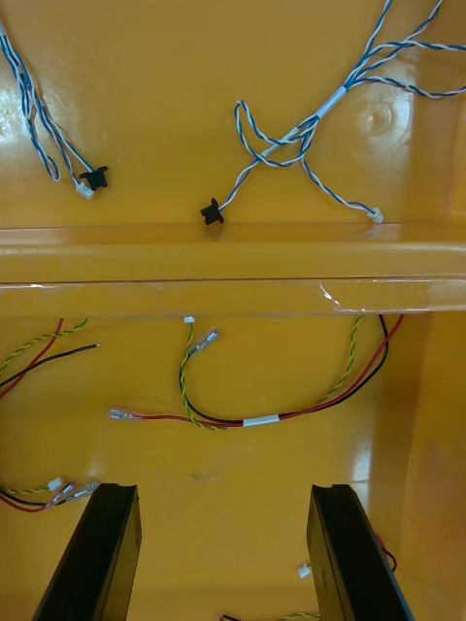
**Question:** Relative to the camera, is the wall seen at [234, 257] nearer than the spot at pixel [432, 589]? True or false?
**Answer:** true

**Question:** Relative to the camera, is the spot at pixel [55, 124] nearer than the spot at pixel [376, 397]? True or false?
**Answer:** true

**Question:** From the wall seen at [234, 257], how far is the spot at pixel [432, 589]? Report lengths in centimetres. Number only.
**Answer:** 25.1

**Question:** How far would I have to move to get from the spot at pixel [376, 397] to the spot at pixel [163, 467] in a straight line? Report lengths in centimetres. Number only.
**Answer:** 14.7

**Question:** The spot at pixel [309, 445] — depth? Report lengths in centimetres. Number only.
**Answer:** 25.5

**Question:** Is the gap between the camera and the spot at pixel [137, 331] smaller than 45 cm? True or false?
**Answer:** true

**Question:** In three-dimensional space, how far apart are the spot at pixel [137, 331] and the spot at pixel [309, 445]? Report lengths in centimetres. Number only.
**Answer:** 13.6

